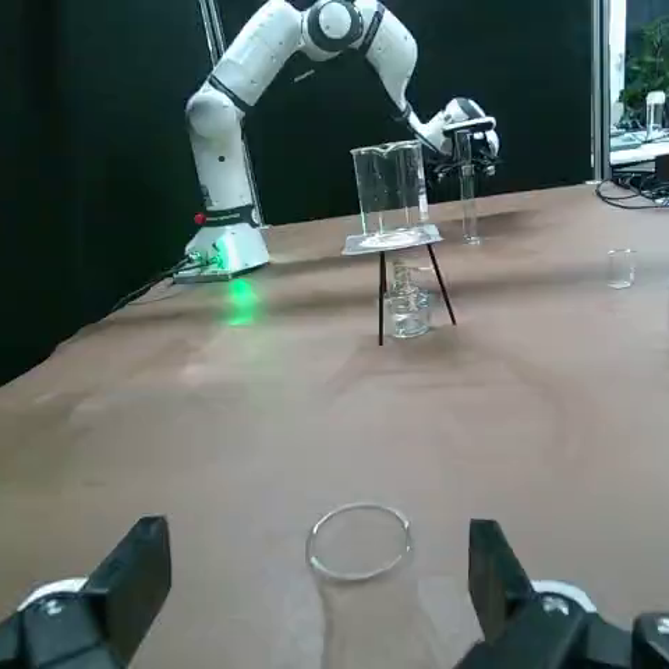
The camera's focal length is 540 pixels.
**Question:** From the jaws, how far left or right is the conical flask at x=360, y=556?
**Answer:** That's 0.013m right.

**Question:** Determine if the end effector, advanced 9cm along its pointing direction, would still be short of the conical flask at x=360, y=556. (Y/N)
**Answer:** Y

